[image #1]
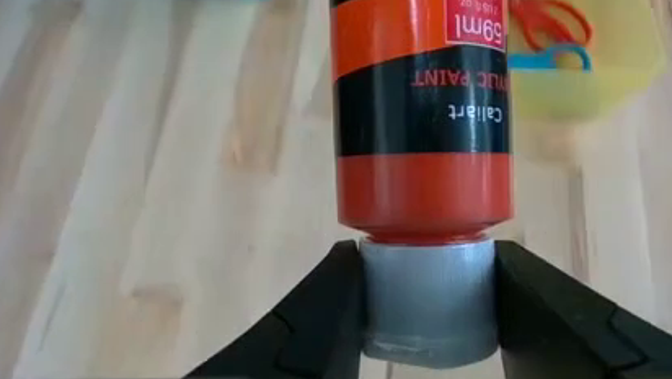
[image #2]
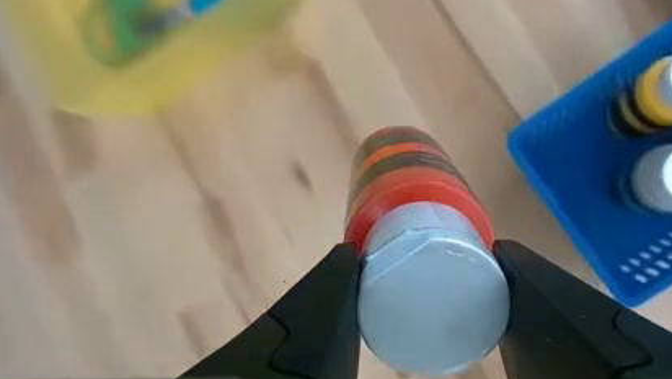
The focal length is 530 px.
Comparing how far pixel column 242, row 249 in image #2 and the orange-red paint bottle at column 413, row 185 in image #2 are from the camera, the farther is pixel column 242, row 249 in image #2.
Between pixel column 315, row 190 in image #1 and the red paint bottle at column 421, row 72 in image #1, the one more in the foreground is the red paint bottle at column 421, row 72 in image #1.
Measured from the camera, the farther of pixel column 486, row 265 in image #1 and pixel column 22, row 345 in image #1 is pixel column 22, row 345 in image #1.
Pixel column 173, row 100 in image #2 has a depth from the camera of 403 mm.
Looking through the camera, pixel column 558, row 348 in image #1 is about 75 mm away.
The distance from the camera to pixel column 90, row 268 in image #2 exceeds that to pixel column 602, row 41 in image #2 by 84 mm.
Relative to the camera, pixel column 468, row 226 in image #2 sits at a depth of 102 mm.
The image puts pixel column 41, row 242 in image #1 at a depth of 365 mm.
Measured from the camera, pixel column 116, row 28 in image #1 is 433 mm away.
